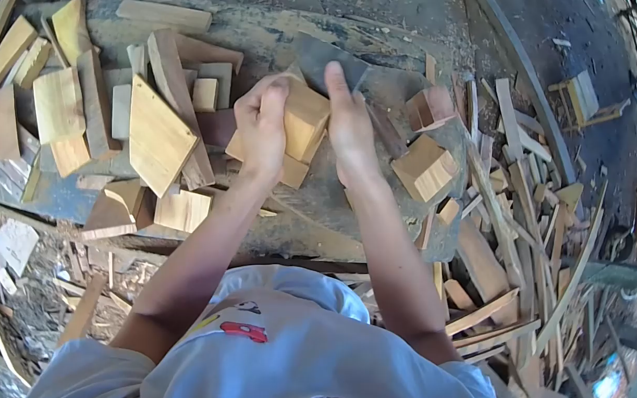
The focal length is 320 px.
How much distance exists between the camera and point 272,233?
75.8 cm

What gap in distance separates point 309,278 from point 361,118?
258mm

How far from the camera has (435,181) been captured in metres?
0.56

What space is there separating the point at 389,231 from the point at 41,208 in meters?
0.87

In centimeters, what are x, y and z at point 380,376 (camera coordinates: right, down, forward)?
(5.1, 13.5, 21.4)

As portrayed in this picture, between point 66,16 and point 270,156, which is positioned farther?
point 66,16

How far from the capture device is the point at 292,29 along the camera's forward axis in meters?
0.74

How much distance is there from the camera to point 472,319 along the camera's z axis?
1182 mm

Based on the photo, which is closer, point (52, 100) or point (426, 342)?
point (426, 342)

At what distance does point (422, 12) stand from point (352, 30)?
41.38 inches

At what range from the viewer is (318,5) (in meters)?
1.36

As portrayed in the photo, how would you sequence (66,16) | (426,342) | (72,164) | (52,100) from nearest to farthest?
(426,342) < (52,100) < (72,164) < (66,16)

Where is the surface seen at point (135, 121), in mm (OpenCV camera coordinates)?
(-340, -141, 514)

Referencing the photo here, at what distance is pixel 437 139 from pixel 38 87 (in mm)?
831

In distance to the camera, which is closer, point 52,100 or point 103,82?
point 52,100

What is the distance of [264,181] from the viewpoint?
0.33 meters

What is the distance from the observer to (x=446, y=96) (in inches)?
20.84

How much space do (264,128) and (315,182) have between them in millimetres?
276

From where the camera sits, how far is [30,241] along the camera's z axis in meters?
1.04

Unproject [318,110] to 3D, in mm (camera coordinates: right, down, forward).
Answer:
(1, -87, 310)

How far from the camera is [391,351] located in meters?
0.24

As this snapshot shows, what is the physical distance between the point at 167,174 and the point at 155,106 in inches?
5.01

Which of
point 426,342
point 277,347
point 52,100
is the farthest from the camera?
point 52,100
